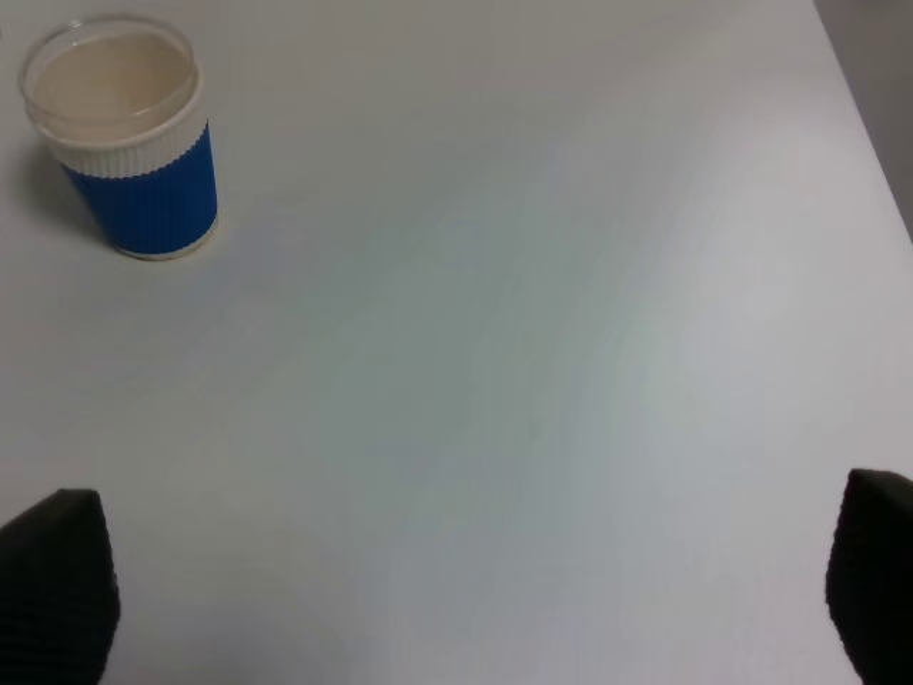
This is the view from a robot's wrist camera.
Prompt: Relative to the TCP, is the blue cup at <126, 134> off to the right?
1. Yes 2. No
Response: 2. No

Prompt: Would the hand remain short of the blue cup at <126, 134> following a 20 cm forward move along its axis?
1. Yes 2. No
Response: 1. Yes

